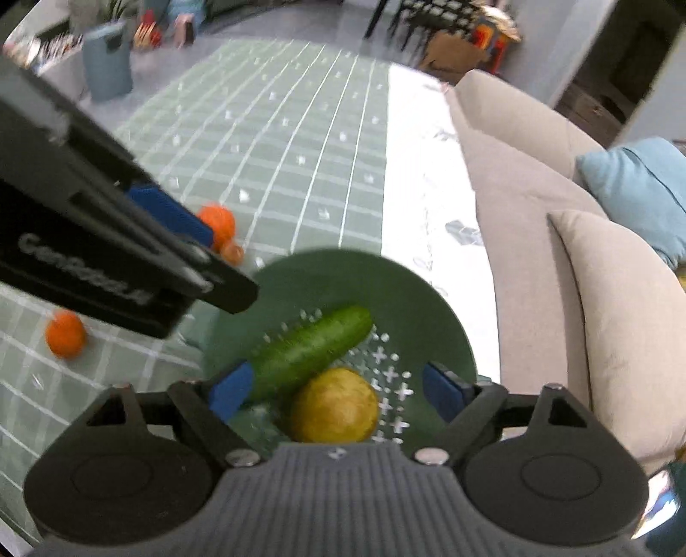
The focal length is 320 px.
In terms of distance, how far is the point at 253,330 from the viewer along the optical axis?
0.821ft

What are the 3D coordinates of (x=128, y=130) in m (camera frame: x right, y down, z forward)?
(-0.345, -0.260, 0.395)

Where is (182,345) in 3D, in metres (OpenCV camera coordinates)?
(-0.140, 0.050, 0.259)

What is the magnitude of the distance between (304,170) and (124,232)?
0.382 meters

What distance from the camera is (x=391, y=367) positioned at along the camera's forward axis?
293 mm

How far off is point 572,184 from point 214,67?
3.029 ft

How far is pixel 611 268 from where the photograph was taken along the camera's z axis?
35.3 centimetres

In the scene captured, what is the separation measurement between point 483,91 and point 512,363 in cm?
74.2

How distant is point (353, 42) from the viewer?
2.114 meters

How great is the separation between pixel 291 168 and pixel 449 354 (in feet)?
1.022

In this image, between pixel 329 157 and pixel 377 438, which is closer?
pixel 377 438

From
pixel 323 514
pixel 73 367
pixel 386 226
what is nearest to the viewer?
pixel 323 514

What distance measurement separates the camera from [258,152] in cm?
41.4

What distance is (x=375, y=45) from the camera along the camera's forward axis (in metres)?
2.173

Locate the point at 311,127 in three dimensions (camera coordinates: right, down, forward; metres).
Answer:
(-0.044, -0.261, 0.474)

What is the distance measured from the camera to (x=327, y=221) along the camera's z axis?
1.220ft

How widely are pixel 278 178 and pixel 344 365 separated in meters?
0.252

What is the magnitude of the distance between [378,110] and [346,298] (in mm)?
457

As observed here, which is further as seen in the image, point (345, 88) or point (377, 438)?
point (345, 88)

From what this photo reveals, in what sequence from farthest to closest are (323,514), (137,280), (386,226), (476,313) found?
(386,226) → (476,313) → (137,280) → (323,514)

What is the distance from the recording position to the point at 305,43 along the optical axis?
731 mm

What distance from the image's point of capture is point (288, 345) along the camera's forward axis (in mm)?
224

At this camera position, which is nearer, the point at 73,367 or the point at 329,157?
the point at 73,367
